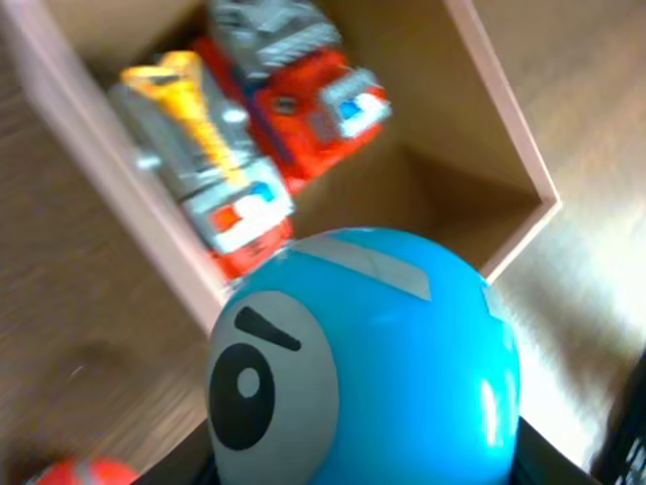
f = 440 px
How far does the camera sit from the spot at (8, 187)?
Approx. 22.4 centimetres

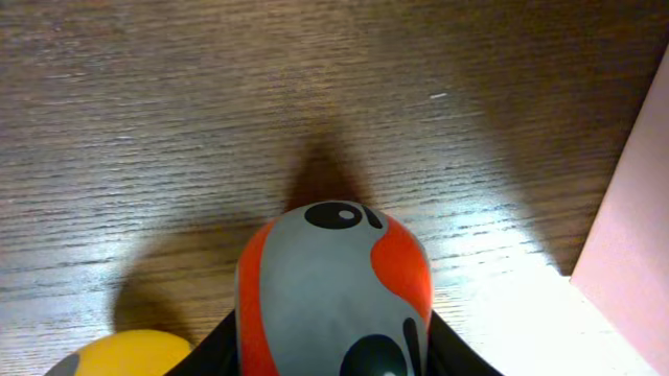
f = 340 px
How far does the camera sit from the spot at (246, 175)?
Approx. 10.4 centimetres

